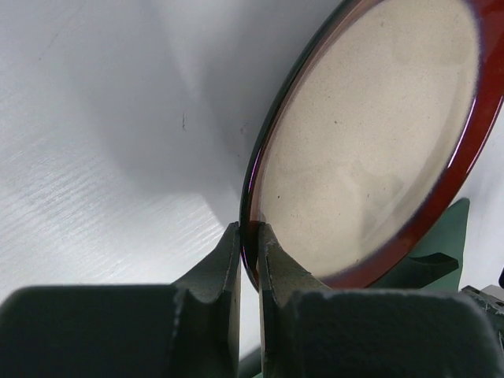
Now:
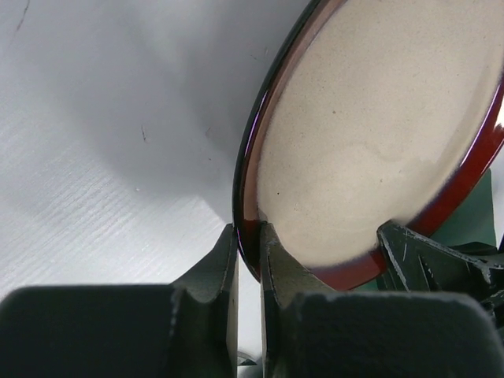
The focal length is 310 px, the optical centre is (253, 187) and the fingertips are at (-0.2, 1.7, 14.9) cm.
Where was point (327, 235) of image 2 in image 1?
[317, 245]
